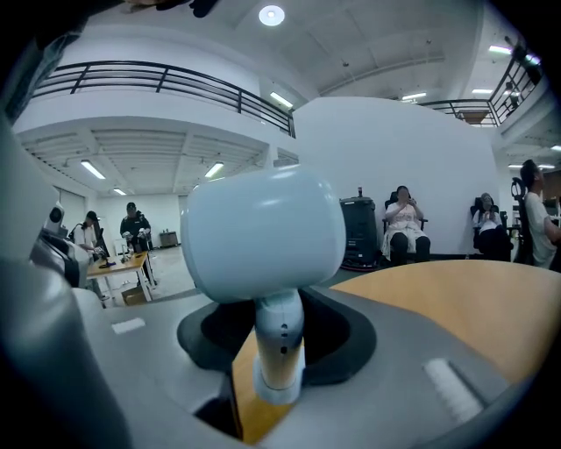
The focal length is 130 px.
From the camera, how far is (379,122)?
154.3 cm

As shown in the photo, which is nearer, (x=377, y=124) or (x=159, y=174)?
(x=377, y=124)

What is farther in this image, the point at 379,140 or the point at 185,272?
the point at 185,272

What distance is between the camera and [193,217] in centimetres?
6.0

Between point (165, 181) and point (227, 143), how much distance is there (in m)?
3.14

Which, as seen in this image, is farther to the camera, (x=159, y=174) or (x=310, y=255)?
(x=159, y=174)

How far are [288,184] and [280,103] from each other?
5.57 meters

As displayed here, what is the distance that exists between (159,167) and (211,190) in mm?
4078

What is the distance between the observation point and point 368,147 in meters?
1.75

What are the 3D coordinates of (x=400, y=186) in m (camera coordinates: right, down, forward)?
(1.626, -0.474, 1.386)

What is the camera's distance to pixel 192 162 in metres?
2.76

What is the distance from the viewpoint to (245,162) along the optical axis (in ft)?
11.18

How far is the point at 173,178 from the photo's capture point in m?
3.50

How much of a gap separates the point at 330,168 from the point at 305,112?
4.986 ft

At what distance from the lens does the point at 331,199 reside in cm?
6.4

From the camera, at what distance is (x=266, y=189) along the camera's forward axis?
6.2 cm

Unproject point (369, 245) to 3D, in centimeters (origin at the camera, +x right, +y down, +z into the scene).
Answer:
(113.0, 30.5, 145.9)
